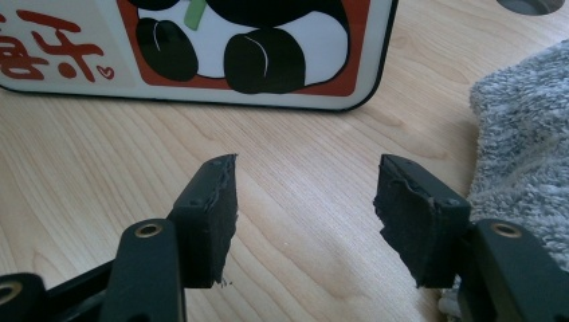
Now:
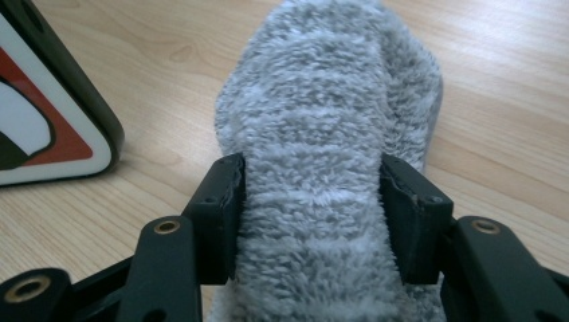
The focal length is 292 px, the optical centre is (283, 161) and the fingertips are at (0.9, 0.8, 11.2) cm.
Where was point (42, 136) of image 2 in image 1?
[329, 72]
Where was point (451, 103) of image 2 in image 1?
out of view
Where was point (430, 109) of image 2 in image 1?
out of view
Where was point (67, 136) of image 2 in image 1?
[347, 76]
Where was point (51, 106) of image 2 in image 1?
[360, 50]
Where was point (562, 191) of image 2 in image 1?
out of view
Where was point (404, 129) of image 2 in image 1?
out of view
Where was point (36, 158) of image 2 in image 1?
[308, 89]
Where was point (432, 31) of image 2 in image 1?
out of view
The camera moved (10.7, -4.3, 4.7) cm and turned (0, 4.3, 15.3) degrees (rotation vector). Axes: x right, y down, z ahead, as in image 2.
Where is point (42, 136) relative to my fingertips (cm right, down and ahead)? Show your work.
In image 1: (329, 72)
Lens distortion: small
Without the rotation = (329, 72) rotated by (0, -4.3, -15.3) degrees = (282, 66)
Parallax in x = 282 − 42 = 240 px
Pixels from centre = 282 − 283 = -1 px
Depth = (focal length × move right − pixels from centre × move ahead) / parallax = (292 × 10.7 − (-1) × 4.7) / 240 = (3124.4 − (-4.7)) / 240 = 3129.1 / 240 = 13.0 cm
Right of the camera = (x − centre x) × depth / focal length = (42 − 283) × 13.0 / 292 = -10.7 cm
Down from the camera = (y − centre y) × depth / focal length = (136 − 161) × 13.0 / 292 = -1.1 cm
From the fingertips = (right, down, depth) − fingertips = (-10.7, -1.1, 13.0) − (0.9, 0.8, 11.2) = (-11.6, -1.9, 1.8) cm
Is that point where the fingertips would close? no
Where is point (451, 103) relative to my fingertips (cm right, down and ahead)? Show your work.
In image 1: out of view, so can't triangulate
Depth ≈ 14.4 cm
Right of the camera = (x − centre x) × depth / focal length = (451 − 283) × 14.4 / 292 = 8.3 cm
Down from the camera = (y − centre y) × depth / focal length = (103 − 161) × 14.4 / 292 = -2.9 cm
From the fingertips = (right, down, depth) − fingertips = (8.3, -2.9, 14.4) − (0.9, 0.8, 11.2) = (7.4, -3.7, 3.2) cm
Is that point where the fingertips would close? no
